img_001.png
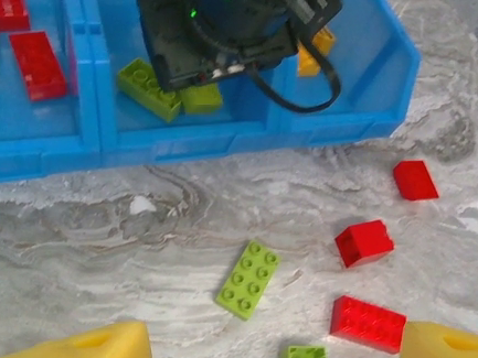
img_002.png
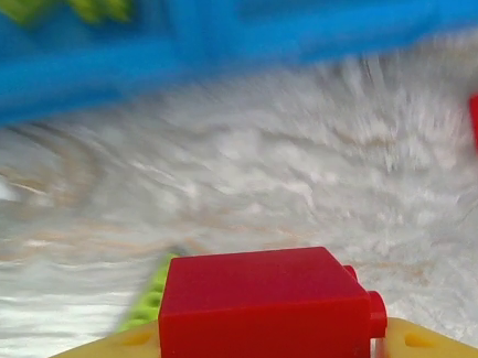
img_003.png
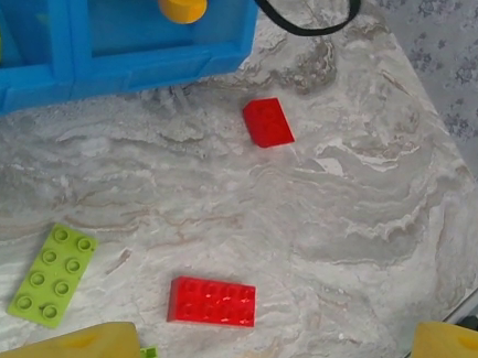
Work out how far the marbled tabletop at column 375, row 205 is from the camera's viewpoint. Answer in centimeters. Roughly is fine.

46

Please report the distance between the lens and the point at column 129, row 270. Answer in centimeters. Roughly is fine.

32

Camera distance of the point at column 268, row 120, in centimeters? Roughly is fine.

41

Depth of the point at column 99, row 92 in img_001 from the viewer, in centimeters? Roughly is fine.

32

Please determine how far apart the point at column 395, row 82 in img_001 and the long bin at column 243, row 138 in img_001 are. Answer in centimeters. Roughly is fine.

18

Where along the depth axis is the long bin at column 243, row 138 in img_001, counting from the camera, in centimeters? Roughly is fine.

38

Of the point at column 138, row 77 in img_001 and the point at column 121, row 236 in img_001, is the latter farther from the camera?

no

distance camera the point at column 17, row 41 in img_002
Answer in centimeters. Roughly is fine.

24

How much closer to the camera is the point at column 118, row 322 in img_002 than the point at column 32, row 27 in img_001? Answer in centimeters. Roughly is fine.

21

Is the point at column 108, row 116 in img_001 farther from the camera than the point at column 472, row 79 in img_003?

no

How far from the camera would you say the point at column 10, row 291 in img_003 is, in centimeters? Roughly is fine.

29

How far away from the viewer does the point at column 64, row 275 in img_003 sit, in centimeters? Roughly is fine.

30

